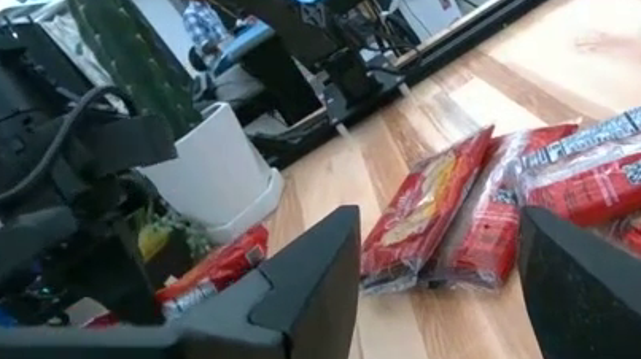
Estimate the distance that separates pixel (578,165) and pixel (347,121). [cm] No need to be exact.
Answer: About 45 cm.
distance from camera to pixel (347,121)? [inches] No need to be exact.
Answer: About 29 in.
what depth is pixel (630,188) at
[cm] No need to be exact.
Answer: About 27 cm.
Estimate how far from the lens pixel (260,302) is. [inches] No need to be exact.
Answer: About 3 in.
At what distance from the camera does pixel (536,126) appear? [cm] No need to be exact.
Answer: About 43 cm.
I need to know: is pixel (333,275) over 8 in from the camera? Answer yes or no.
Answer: No.
